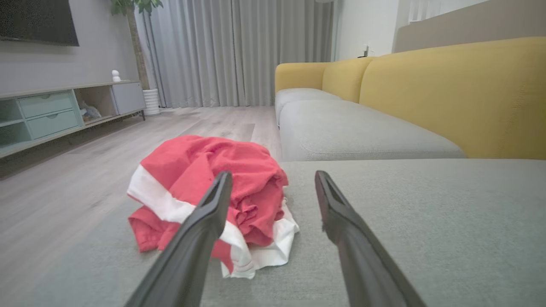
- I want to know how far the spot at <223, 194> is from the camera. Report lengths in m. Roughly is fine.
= 0.1
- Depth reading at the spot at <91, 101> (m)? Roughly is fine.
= 2.1
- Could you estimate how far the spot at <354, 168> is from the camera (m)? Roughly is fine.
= 0.4
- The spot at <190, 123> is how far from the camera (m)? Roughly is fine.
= 2.5
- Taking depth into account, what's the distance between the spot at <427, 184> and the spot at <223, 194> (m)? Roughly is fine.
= 0.4
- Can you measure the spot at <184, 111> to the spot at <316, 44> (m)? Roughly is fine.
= 2.4
